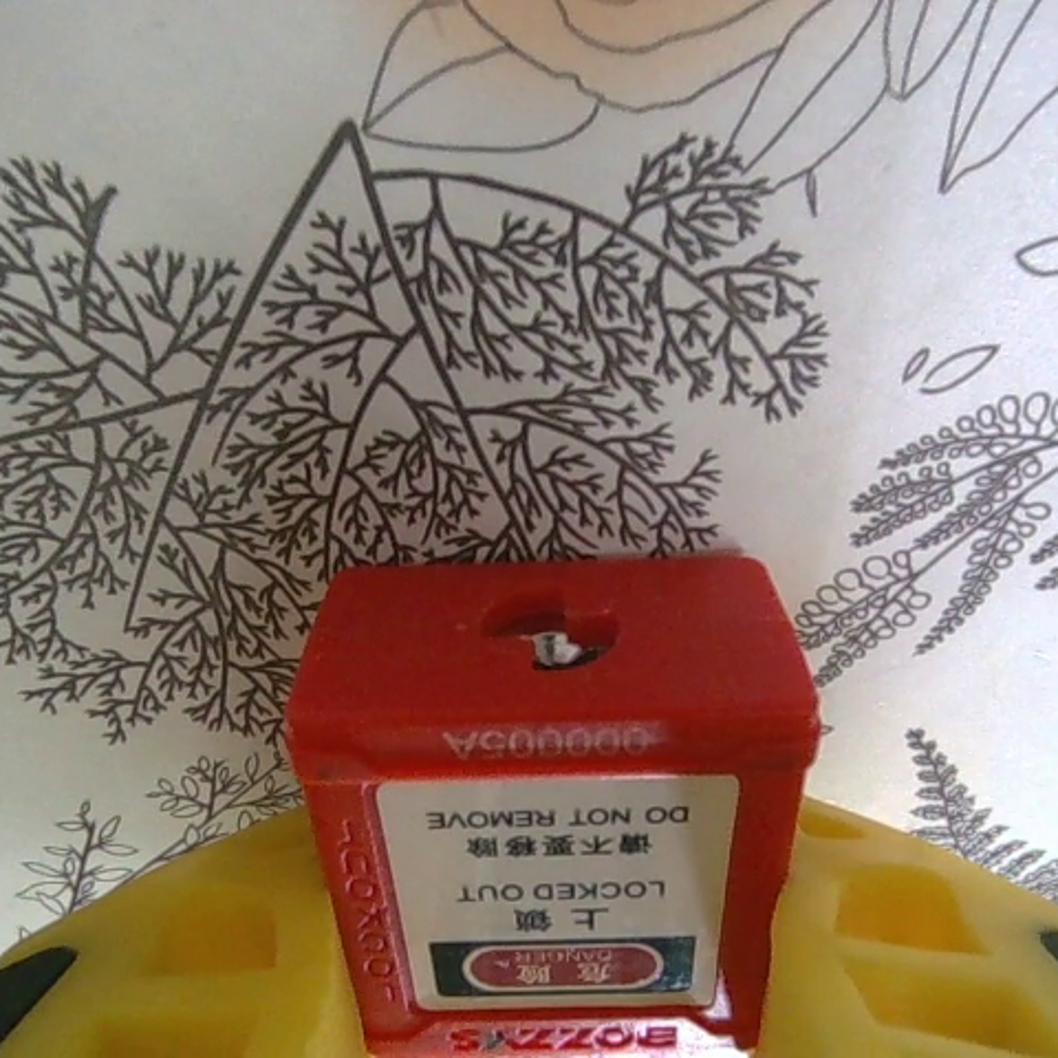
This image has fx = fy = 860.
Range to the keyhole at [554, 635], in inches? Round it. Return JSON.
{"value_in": 3}
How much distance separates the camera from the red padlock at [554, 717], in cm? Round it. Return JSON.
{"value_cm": 6}
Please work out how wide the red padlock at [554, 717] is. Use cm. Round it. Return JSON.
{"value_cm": 4}
